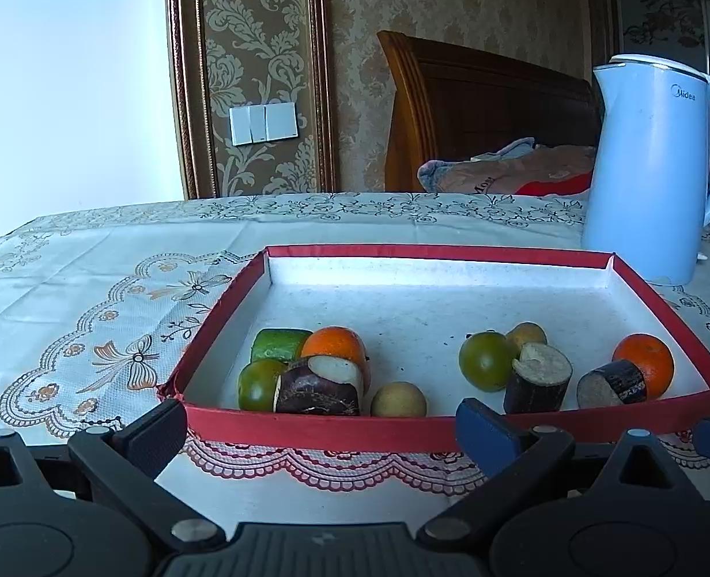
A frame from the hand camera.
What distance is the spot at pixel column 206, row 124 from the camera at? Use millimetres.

857 millimeters

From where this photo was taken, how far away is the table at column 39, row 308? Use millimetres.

335 millimeters

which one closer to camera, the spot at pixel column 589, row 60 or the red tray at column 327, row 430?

the red tray at column 327, row 430

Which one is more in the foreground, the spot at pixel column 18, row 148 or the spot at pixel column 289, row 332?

the spot at pixel column 289, row 332

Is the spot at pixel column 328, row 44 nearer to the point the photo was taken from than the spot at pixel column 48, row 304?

no

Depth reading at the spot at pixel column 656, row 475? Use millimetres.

69 millimeters

